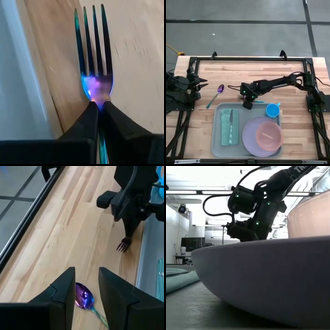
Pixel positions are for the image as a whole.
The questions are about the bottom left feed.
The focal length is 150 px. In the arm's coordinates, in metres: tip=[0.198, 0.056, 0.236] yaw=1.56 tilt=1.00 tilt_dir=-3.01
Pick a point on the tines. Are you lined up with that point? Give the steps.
Tines: at (124, 245)
Going straight down, the gripper lands at: (105, 327)
Offset right in the image ≈ 0.073 m
Offset up in the image ≈ 0.191 m
Image right, in the arm's axes = (cos(yaw), sin(yaw)) = (cos(1.56), sin(1.56)) = (0.011, 1.000)
Image up, in the arm's axes = (-sin(yaw), cos(yaw)) = (-1.000, 0.011)
Move = offset right * image right + offset up * image up = 0.073 * (0.011, 1.000) + 0.191 * (-1.000, 0.011) = (-0.190, 0.075) m
New position = tip + move = (0.198, 0.056) + (-0.190, 0.075) = (0.008, 0.131) m
Distance to move = sqrt((-0.190)^2 + 0.075^2) = 0.204 m
Lined up (within 0.02 m)? 0.204 >= 0.02, so no
